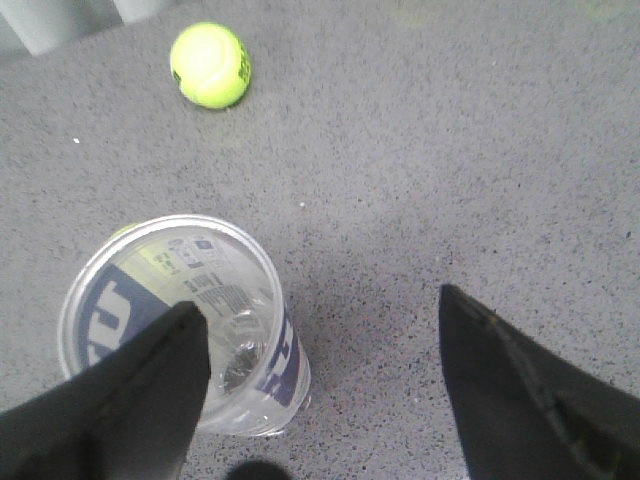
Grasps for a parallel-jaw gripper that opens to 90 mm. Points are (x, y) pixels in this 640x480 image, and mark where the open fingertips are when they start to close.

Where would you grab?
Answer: [[165, 74], [255, 69]]

